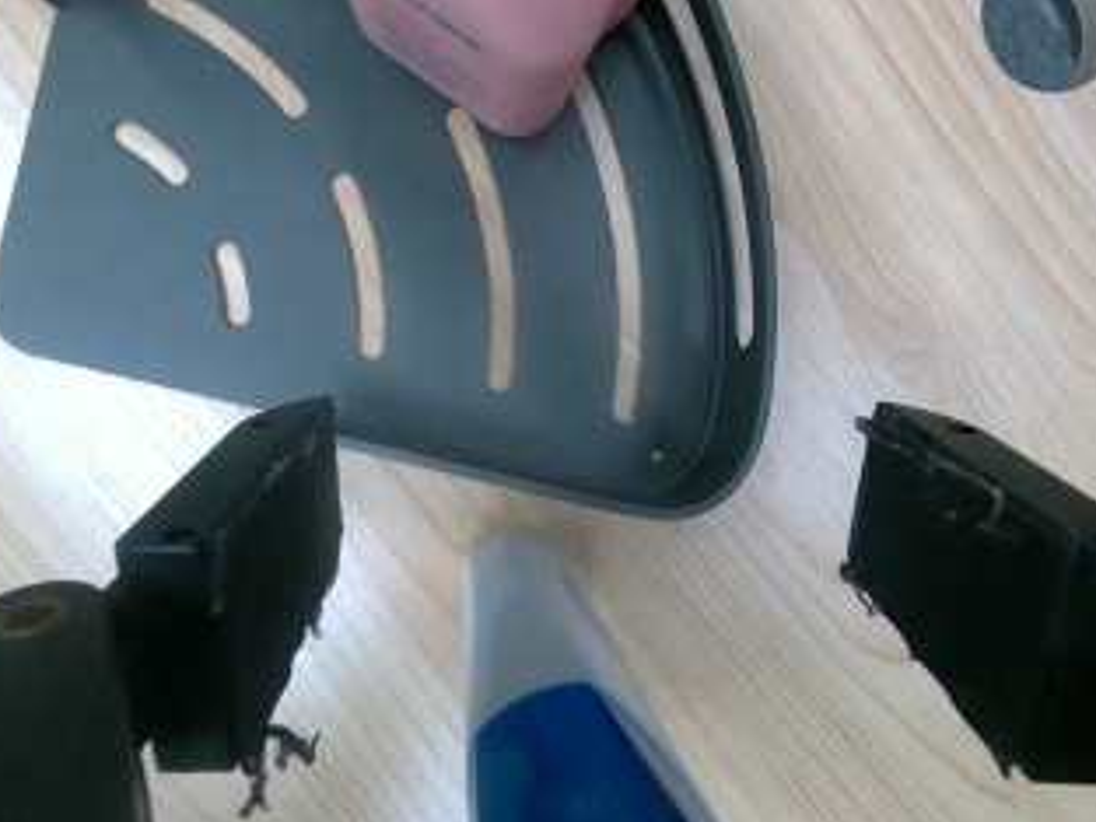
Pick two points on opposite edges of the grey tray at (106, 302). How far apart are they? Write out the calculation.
Actual size ≈ 22.2 cm
Edge pixels: (1, 257), (772, 257)
Size in pixels = 772 − 1 = 771 px
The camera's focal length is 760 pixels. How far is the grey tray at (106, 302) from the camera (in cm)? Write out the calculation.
Depth = focal length × actual size ÷ size in pixels = 760 × 22.2 ÷ 771 = 21.9 cm
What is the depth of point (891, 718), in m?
0.257
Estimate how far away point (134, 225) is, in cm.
22.6
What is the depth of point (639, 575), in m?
0.247
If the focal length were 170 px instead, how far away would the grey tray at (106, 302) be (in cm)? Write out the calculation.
Depth = focal length × actual size ÷ size in pixels = 170 × 22.2 ÷ 771 = 4.9 cm
